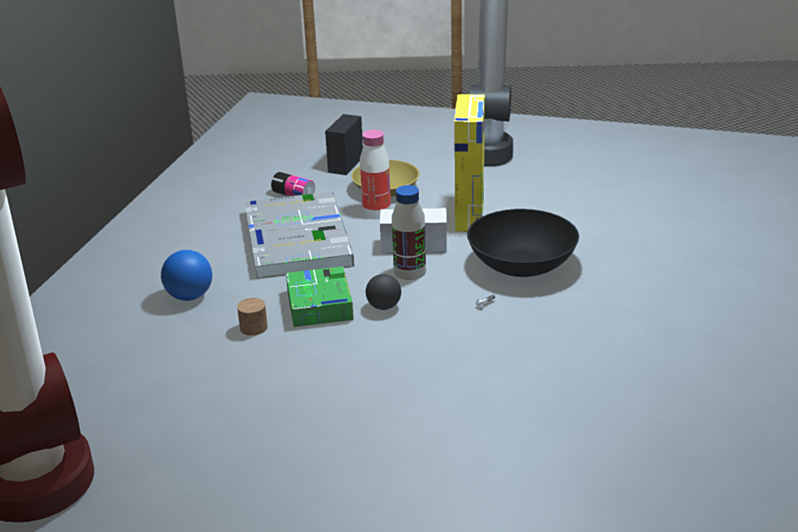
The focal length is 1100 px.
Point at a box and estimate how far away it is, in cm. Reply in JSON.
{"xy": [344, 144], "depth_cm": 173.6}
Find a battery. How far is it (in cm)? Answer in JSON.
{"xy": [292, 184], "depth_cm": 168.0}
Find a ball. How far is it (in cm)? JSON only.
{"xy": [383, 292], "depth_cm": 139.0}
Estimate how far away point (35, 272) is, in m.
1.723
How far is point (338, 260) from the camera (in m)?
1.509
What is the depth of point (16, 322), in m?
1.014
